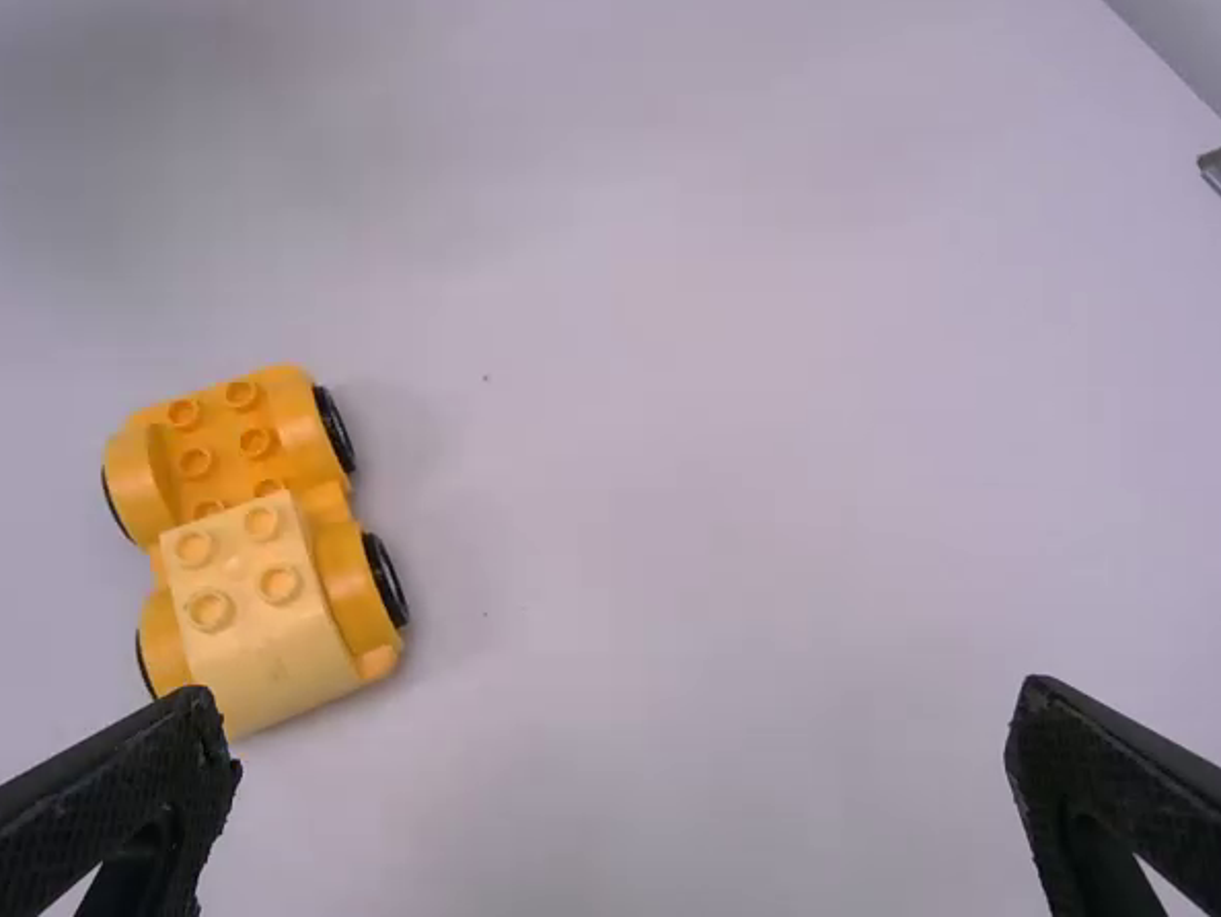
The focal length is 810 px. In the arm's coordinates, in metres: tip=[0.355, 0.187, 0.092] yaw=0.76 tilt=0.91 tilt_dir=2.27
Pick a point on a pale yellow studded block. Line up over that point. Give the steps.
Pale yellow studded block: pixel (251, 621)
Going straight down, the gripper lands at: (582, 783)
Gap right in the picture ≈ -0.078 m
Gap up in the picture ≈ 0.033 m
Picture right, in the arm's axes = (cos(yaw), sin(yaw)) = (cos(0.76), sin(0.76)) = (0.725, 0.689)
Picture up, in the arm's axes = (-sin(yaw), cos(yaw)) = (-0.689, 0.725)
Move = gap right × picture right + gap up × picture up = -0.078 × (0.725, 0.689) + 0.033 × (-0.689, 0.725) = (-0.079, -0.030) m
New position = tip + move = (0.355, 0.187) + (-0.079, -0.030) = (0.276, 0.157) m
Distance to move = √((-0.079)² + (-0.030)²) = 0.085 m
Lined up before the move (within 0.02 m)? 0.085 ≥ 0.02, so no
